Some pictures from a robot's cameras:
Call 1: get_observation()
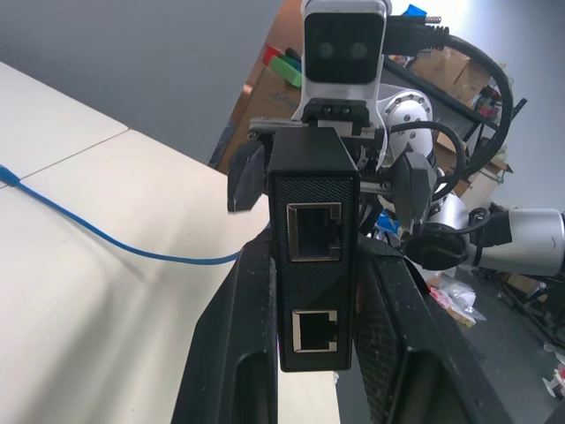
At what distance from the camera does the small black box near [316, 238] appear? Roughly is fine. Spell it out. Eighty-two millimetres.
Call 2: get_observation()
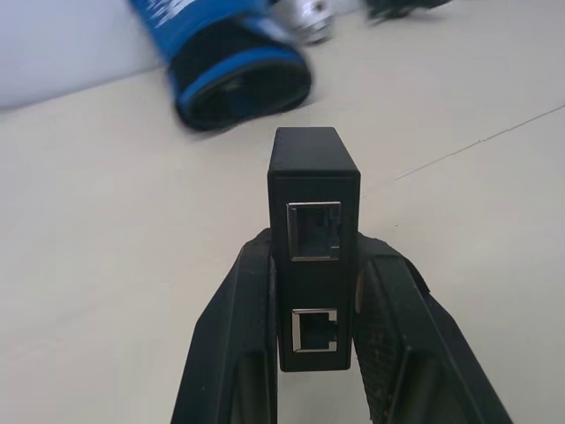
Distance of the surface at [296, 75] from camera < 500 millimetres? Yes.
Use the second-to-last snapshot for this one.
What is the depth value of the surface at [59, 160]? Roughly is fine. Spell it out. Four hundred thirty-two millimetres.
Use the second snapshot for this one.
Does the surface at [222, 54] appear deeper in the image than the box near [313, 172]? Yes.
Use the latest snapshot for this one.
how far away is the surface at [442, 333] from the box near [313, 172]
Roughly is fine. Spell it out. Thirty-eight millimetres.
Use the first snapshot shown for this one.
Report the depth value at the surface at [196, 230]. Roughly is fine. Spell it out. Four hundred fifty-eight millimetres.
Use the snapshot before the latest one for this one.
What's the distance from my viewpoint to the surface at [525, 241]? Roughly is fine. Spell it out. Three hundred twenty-two millimetres.
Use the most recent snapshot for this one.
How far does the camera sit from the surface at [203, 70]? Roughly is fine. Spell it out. Two hundred ninety-eight millimetres.
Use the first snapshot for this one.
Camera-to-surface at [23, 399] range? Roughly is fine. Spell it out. Two hundred nine millimetres.
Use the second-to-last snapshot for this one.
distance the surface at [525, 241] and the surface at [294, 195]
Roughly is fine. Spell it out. Three hundred thirty-two millimetres.
